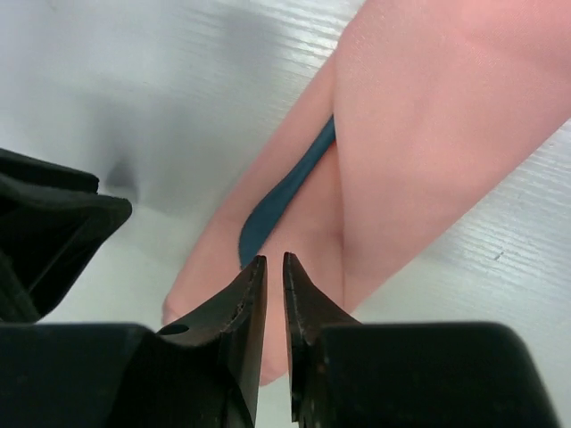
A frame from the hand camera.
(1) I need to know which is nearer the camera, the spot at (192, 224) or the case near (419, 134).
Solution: The case near (419, 134).
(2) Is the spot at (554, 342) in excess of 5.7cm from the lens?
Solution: No.
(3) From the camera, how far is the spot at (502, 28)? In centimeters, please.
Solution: 12.7cm.
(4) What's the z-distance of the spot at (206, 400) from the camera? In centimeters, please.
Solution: 6.4cm.
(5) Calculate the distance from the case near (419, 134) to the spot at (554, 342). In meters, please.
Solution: 0.128m.
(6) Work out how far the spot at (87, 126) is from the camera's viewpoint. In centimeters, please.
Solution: 21.8cm.
